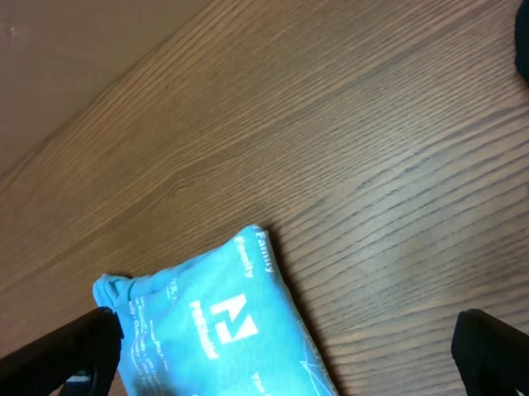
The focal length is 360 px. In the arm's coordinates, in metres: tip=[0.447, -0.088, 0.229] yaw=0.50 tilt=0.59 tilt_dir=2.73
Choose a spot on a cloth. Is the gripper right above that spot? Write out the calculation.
Cloth: pixel (217, 341)
Going straight down, the gripper lands at: (391, 244)
Gap right in the image: about -0.153 m
Gap up in the image: about -0.094 m
Image right, in the arm's axes = (cos(yaw), sin(yaw)) = (cos(0.50), sin(0.50)) = (0.878, 0.479)
Image up, in the arm's axes = (-sin(yaw), cos(yaw)) = (-0.479, 0.878)
Move = gap right * image right + gap up * image up = -0.153 * (0.878, 0.479) + (-0.094) * (-0.479, 0.878) = (-0.089, -0.156) m
Goal = tip + move = (0.447, -0.088) + (-0.089, -0.156) = (0.358, -0.244) m
Distance to move = sqrt((-0.089)^2 + (-0.156)^2) = 0.180 m
Lined up (within 0.02 m)? 0.180 >= 0.02, so no
